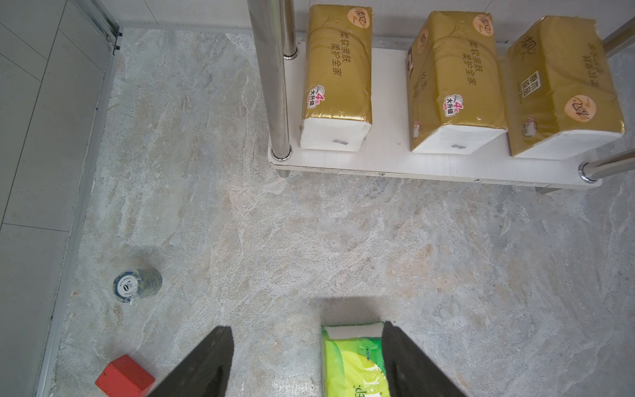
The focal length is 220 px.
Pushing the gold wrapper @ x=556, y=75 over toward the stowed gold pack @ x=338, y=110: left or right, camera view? left
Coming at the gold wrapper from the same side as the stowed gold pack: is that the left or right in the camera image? left
